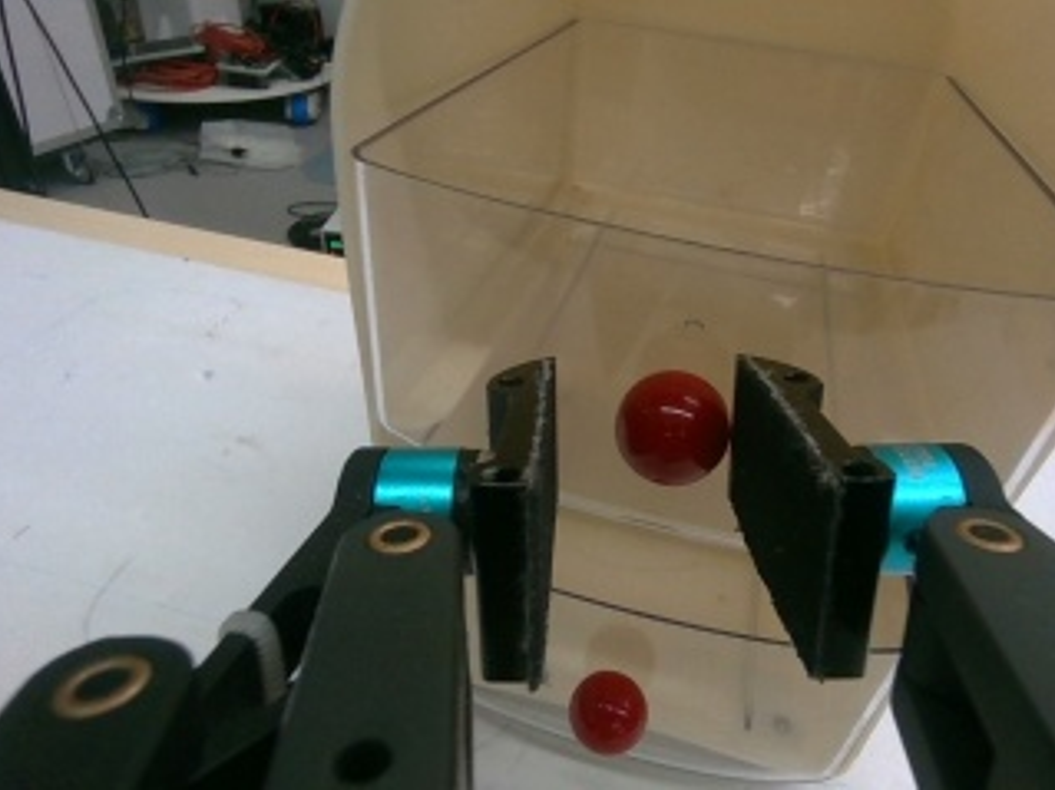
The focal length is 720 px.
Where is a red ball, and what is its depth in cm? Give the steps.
Position in the image: (610, 715)
Endpoints: (570, 712), (646, 712)
Size in the image = 646 - 570 = 76 px
Actual size: about 1.6 cm
Depth = focal length * actual size / size in the image = 720 * 1.6 / 76 = 15.2 cm
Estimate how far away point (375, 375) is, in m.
0.146
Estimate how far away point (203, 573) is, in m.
0.240
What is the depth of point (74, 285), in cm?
38.3
